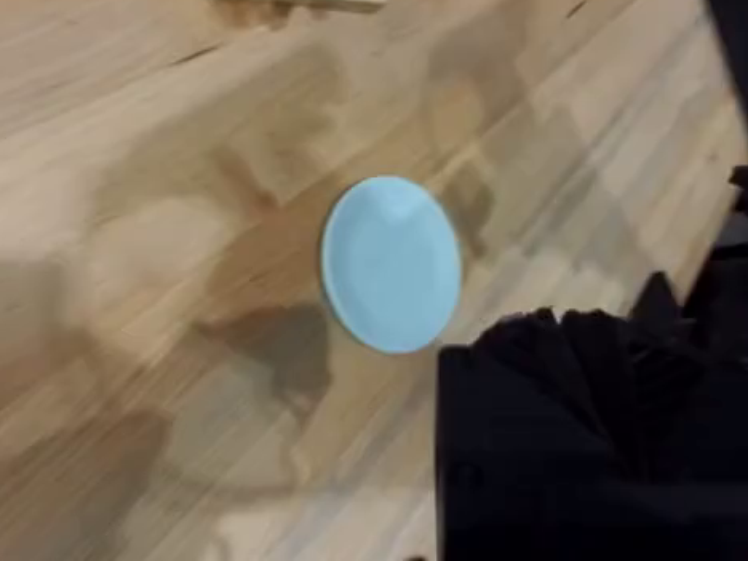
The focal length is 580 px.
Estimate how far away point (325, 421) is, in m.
0.338
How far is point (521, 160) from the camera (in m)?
0.492
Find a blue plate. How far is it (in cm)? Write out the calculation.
Pixel: (390, 264)
Edges: (390, 176), (390, 354)
Size in pixels = 354 - 176 = 178 px
Real size ≈ 11.6 cm
Depth = focal length × real size / size in pixels = 580 × 11.6 / 178 = 37.8 cm
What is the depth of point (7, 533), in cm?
23.3
